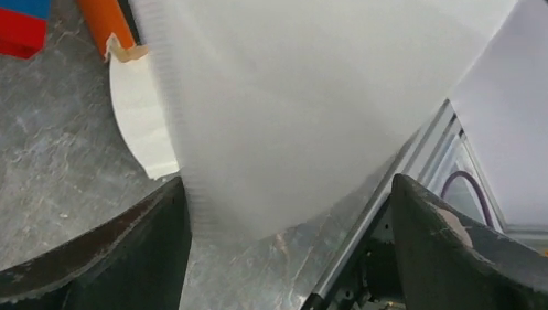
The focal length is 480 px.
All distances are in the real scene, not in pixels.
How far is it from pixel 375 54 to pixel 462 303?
6.2 centimetres

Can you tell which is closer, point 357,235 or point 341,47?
point 341,47

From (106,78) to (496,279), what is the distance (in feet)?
1.112

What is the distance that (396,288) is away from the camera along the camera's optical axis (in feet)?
1.644

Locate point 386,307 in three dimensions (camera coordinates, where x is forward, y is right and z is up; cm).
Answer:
(55.3, 13.0, -17.4)

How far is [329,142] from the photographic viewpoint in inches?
5.10

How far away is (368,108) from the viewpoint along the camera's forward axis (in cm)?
12.3

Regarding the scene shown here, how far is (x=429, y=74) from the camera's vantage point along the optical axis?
0.117m

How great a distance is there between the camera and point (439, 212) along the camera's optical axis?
0.108 metres

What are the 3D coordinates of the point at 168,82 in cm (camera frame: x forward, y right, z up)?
(13.3, -2.9, 2.0)

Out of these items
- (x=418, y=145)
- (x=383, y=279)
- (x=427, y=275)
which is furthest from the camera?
(x=418, y=145)

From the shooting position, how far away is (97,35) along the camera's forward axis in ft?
1.129

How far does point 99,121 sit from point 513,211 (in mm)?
692

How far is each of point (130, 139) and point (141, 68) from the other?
54 millimetres

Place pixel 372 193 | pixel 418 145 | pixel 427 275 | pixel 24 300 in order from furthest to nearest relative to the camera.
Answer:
pixel 418 145 → pixel 372 193 → pixel 427 275 → pixel 24 300

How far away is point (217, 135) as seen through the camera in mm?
134

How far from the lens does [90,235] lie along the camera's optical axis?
0.100 metres

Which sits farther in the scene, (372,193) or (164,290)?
(372,193)

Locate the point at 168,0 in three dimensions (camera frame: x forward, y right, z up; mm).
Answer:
(126, -28, 41)

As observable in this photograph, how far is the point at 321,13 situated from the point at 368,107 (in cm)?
2.7

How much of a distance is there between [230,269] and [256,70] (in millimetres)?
325

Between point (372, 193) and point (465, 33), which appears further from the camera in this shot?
point (372, 193)

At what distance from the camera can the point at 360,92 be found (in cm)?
12.2
